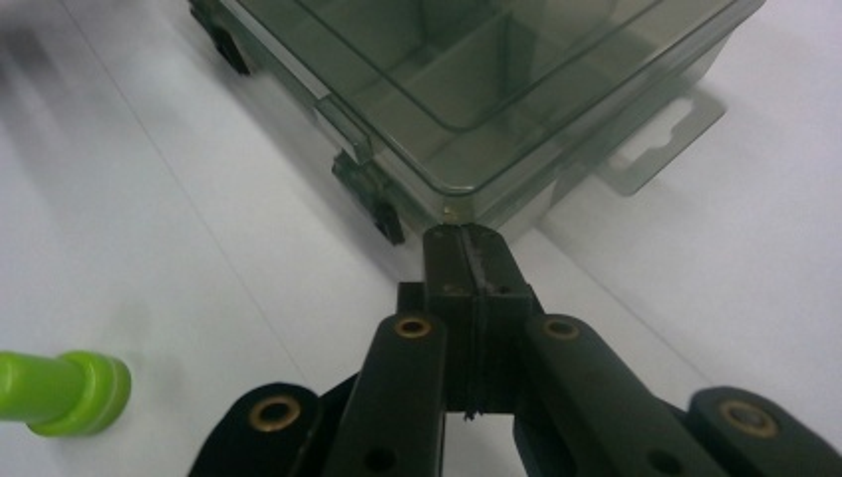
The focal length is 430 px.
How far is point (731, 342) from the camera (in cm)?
12.6
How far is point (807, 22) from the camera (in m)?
0.17
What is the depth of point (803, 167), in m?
0.14
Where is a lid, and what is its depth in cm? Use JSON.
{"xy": [420, 48], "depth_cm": 18.8}
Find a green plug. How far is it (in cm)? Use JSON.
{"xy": [66, 392], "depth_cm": 12.9}
